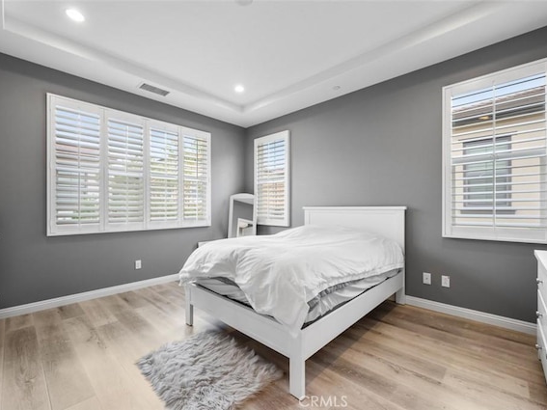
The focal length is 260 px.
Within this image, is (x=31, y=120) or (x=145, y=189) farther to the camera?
(x=145, y=189)

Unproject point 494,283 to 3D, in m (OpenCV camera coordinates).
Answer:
(2.04, 0.72, 2.41)

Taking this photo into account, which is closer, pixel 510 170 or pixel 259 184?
pixel 510 170

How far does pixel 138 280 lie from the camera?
3491mm

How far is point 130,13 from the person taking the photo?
219 cm

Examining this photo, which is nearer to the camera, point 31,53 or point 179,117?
point 31,53

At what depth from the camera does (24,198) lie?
2.67 meters

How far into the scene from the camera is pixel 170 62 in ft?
9.57

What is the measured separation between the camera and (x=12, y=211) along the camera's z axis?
2.61m

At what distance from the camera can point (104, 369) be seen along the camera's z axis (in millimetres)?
1781

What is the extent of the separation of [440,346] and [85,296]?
362 cm

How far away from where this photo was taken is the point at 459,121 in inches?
102

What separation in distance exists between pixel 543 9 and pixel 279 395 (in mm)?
3357

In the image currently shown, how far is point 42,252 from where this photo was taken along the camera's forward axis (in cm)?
278

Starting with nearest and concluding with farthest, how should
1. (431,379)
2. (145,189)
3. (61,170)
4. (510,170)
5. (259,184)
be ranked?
(431,379) < (510,170) < (61,170) < (145,189) < (259,184)

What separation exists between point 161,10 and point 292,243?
2.27 metres

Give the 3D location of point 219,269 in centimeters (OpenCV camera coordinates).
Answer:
(-41, 49, 200)

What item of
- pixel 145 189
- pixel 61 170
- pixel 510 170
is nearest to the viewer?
pixel 510 170

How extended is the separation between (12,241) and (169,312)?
169cm

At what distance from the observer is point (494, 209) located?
7.79 feet

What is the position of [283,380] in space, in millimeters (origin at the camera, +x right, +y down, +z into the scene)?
(61, 1112, 1654)

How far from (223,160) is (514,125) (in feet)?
12.4

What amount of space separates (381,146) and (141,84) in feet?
9.90
